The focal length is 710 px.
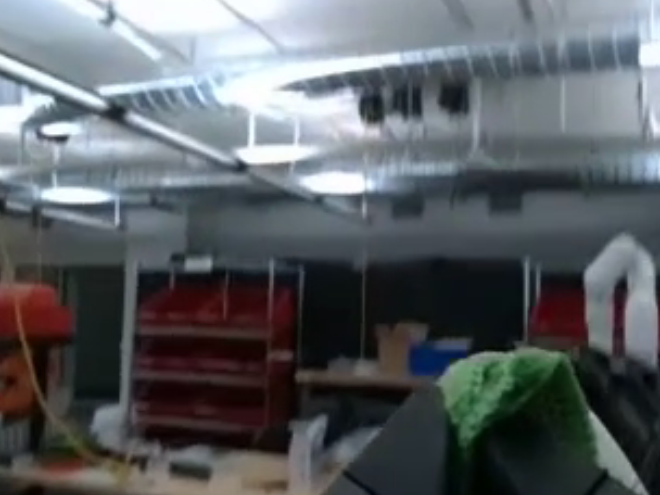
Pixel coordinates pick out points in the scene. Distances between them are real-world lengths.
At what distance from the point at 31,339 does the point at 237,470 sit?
0.88 meters

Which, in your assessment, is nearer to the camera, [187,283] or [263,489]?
[263,489]

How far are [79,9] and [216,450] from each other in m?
2.48

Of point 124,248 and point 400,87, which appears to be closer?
point 400,87

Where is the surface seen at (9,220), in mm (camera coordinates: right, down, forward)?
(-2340, -186, 5458)

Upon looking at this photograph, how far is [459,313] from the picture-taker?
14.988ft

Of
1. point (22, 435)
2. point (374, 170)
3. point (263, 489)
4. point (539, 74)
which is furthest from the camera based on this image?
point (374, 170)

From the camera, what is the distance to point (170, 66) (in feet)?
14.12

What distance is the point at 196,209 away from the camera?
535.8 cm

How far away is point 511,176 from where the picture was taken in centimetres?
460.6

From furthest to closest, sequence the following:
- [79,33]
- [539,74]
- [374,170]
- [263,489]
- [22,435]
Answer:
[374,170] > [79,33] > [539,74] > [22,435] > [263,489]

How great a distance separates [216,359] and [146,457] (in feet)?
7.22

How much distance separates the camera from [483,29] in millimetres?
3740

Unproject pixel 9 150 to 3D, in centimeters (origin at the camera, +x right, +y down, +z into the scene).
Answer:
(-226.0, -67.3, 531.2)

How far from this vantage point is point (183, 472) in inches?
94.71

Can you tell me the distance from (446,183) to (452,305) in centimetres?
85.1

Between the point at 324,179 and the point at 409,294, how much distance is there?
39.60 inches

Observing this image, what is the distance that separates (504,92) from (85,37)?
235.8cm

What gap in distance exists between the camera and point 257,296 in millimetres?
4815

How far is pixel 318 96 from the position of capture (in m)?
4.04

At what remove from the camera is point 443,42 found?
364.8cm

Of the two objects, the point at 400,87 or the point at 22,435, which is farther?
the point at 400,87

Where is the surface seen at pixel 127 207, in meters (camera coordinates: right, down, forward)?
(-1.482, -0.284, 5.412)
